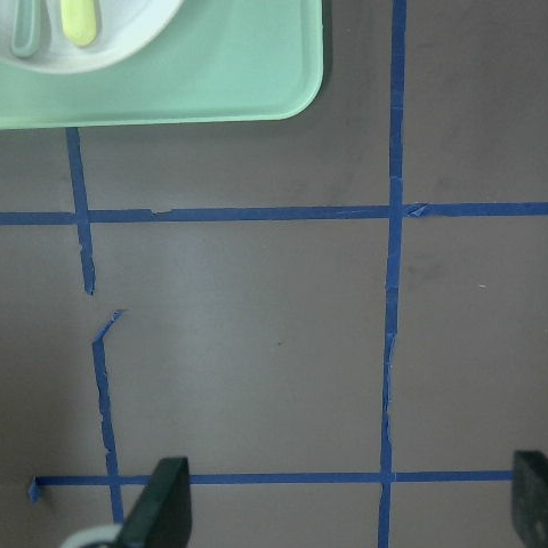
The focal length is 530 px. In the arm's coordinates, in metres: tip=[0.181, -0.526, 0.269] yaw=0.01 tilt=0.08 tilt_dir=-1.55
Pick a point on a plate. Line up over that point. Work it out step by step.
Plate: at (129, 23)
Going straight down, the gripper lands at: (325, 284)
Gap right in the image ≈ -0.134 m
Gap up in the image ≈ 0.195 m
Image right, in the arm's axes = (cos(yaw), sin(yaw)) = (cos(0.01), sin(0.01)) = (1.000, 0.010)
Image up, in the arm's axes = (-sin(yaw), cos(yaw)) = (-0.010, 1.000)
Move = gap right × image right + gap up × image up = -0.134 × (1.000, 0.010) + 0.195 × (-0.010, 1.000) = (-0.136, 0.194) m
New position = tip + move = (0.181, -0.526) + (-0.136, 0.194) = (0.045, -0.332) m
Length of the move = √((-0.136)² + 0.194²) = 0.237 m
Already lined up (within 0.02 m)? 0.237 ≥ 0.02, so no
